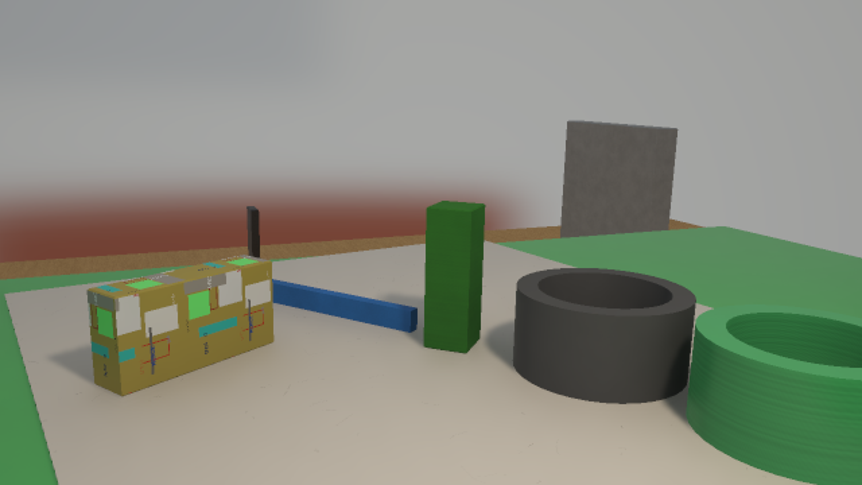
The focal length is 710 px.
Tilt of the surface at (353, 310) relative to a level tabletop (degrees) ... 90
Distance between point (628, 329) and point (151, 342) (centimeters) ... 24.9
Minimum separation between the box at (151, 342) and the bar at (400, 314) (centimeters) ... 6.2
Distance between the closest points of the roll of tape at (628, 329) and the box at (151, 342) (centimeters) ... 15.0
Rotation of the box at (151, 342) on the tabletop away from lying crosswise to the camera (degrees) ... 55
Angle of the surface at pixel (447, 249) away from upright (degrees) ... 0
